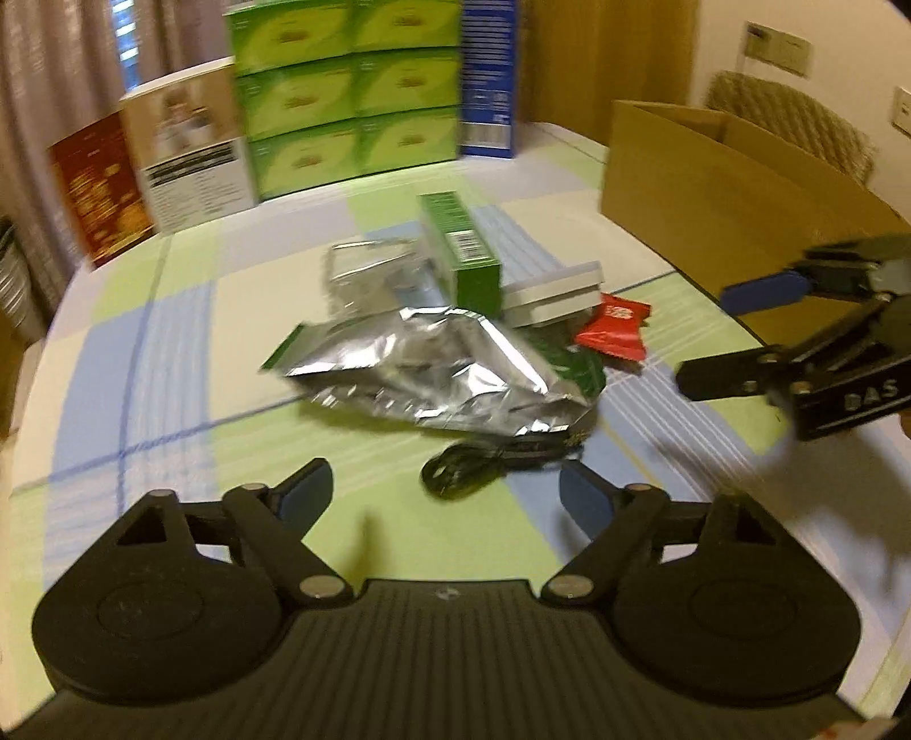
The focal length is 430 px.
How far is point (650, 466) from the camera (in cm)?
20.8
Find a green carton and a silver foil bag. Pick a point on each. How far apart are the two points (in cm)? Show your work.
Green carton: pixel (415, 78), depth ≈ 41.3 cm
Silver foil bag: pixel (441, 368), depth ≈ 22.3 cm
Difference in the image plane ≈ 33.4 cm
Depth difference = 41.3 - 22.3 = 19.0 cm
Distance = sqrt(difference in the image plane^2 + depth difference^2) = sqrt(33.4^2 + 19.0^2) = 38.4 cm
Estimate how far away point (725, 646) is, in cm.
3.9
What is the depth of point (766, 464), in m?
0.200
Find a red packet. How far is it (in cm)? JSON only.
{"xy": [612, 332], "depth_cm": 25.6}
